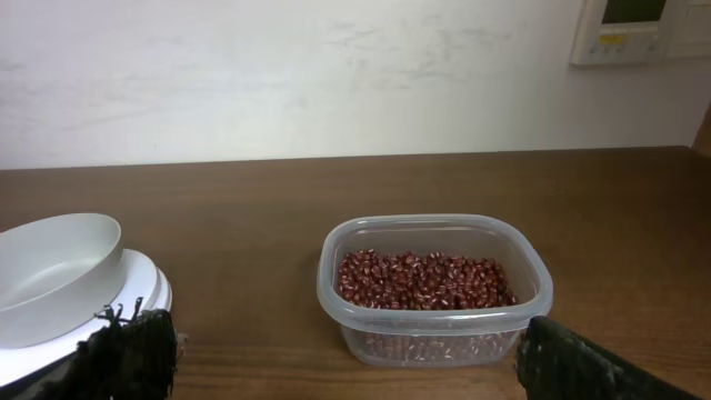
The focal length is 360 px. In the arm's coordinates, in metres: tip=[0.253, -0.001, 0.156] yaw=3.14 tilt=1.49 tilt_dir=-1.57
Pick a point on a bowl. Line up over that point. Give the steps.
Bowl: at (62, 273)
Where the gripper would land: below the image
Gap right in the image: about -0.266 m
Gap up in the image: about 0.177 m
Image right, in the arm's axes = (cos(yaw), sin(yaw)) = (cos(3.14), sin(3.14)) = (-1.000, 0.002)
Image up, in the arm's axes = (-sin(yaw), cos(yaw)) = (-0.002, -1.000)
Move = gap right * image right + gap up * image up = -0.266 * (-1.000, 0.002) + 0.177 * (-0.002, -1.000) = (0.266, -0.178) m
Goal = tip + move = (0.253, -0.001) + (0.266, -0.178) = (0.519, -0.179) m
Distance to move = sqrt(0.266^2 + (-0.178)^2) = 0.320 m
Lined up before moving (within 0.02 m)? 0.320 >= 0.02, so no
